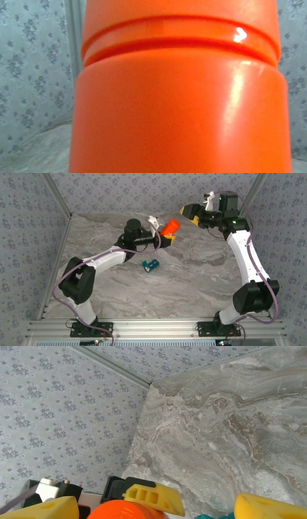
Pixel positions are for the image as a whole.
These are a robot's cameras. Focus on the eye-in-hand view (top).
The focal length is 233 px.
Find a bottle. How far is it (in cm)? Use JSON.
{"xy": [180, 142], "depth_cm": 4.6}
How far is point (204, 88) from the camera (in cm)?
4.7
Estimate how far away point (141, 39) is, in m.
0.050
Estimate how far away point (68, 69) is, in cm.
66.5
